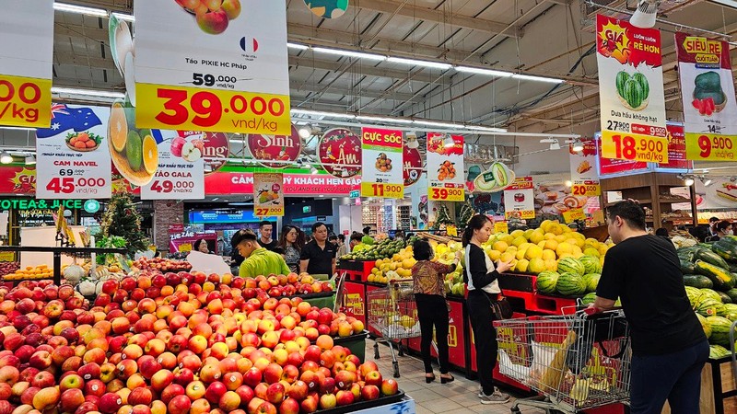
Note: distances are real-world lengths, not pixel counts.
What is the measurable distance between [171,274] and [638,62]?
5529mm

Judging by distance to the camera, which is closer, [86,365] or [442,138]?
[86,365]

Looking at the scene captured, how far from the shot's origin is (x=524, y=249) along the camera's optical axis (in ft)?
16.3

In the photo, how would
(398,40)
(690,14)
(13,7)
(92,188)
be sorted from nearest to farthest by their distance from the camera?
(13,7) → (92,188) → (690,14) → (398,40)

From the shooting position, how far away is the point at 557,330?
3391 mm

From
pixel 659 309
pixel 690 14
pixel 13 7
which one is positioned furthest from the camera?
pixel 690 14

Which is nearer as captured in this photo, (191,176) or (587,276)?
(587,276)

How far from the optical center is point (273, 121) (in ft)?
11.6

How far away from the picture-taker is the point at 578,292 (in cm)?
404

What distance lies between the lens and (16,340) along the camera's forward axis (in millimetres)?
2055

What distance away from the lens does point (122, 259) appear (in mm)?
5562

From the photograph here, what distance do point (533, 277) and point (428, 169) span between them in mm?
6115

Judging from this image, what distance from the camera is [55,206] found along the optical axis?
1557 centimetres

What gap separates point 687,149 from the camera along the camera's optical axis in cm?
575

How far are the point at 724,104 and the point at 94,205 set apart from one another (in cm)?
1688

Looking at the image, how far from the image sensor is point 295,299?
283cm

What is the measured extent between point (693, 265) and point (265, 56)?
157 inches

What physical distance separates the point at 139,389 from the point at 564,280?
350cm

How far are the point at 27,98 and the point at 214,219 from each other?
1867 cm

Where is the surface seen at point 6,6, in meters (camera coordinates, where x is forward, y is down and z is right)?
(3.19, -1.39, -2.51)

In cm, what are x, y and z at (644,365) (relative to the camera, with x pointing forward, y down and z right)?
(256, 88, 154)

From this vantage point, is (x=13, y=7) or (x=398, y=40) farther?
(x=398, y=40)

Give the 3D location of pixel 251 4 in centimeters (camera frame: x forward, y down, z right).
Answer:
(359, -158, -92)
